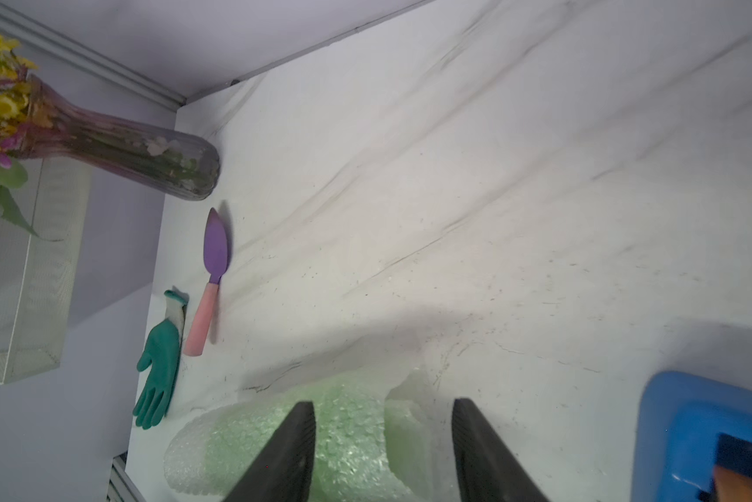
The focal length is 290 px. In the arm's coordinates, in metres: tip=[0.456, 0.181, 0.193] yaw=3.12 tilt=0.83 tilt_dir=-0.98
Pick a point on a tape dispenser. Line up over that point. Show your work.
Tape dispenser: at (690, 424)
Spot straight below the gripper: (495, 353)
Gap right in the picture ≈ 0.101 m
Gap up in the picture ≈ -0.019 m
Picture right, in the arm's axes = (cos(yaw), sin(yaw)) = (cos(3.12), sin(3.12)) = (-1.000, 0.022)
Picture up, in the arm's axes = (-sin(yaw), cos(yaw)) = (-0.022, -1.000)
Move = gap right × picture right + gap up × picture up = 0.101 × (-1.000, 0.022) + (-0.019) × (-0.022, -1.000) = (-0.101, 0.021) m
Goal = tip + move = (0.456, 0.181) + (-0.101, 0.021) = (0.355, 0.202) m
Distance to move = √((-0.101)² + 0.021²) = 0.103 m
Lined up before the move (within 0.02 m)? 0.103 ≥ 0.02, so no
